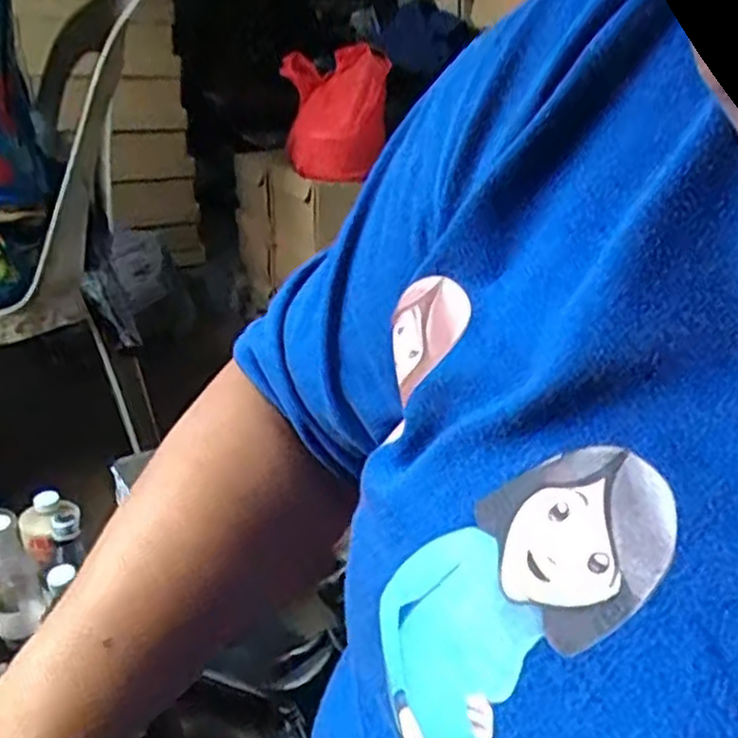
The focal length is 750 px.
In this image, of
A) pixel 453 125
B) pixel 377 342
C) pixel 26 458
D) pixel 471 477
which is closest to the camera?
pixel 471 477

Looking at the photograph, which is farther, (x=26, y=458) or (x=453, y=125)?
(x=26, y=458)

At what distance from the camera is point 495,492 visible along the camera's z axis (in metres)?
0.19

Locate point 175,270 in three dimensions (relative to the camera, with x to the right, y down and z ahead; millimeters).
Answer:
(-471, -241, 1828)

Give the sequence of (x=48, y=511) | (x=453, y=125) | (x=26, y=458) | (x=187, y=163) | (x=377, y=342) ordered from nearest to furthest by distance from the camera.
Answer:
(x=453, y=125) → (x=377, y=342) → (x=48, y=511) → (x=26, y=458) → (x=187, y=163)

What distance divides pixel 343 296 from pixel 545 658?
0.559ft

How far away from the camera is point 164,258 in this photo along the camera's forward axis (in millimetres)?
1826

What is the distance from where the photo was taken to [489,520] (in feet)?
0.59

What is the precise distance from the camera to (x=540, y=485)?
0.594 ft

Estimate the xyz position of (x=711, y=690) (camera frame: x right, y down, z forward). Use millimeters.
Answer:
(65, 61, 142)

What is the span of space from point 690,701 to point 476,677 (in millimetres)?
44

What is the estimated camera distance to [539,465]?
184mm

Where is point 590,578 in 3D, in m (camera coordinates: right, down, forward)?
(0.048, 0.046, 0.163)

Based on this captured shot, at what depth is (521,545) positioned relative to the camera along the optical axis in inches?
6.86

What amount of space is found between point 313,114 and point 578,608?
1.05 m

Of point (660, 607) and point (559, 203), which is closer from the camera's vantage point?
point (660, 607)

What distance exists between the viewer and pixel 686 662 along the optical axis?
0.483 feet

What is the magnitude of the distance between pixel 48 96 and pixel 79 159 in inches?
13.03

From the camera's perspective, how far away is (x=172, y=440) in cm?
34.2

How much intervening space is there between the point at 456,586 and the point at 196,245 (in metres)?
2.03

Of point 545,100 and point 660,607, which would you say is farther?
point 545,100

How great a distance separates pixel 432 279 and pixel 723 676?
137mm

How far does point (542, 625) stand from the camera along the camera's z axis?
0.16 metres
